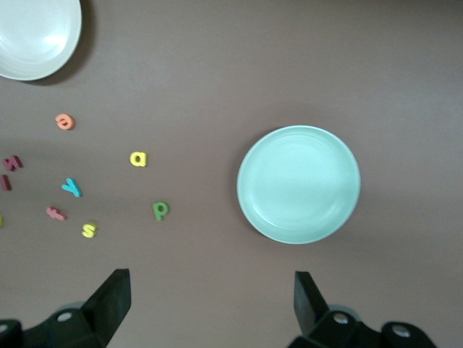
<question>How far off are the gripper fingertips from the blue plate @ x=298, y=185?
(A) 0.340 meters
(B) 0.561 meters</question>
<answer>A</answer>
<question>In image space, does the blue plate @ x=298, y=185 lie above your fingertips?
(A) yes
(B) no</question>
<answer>A</answer>
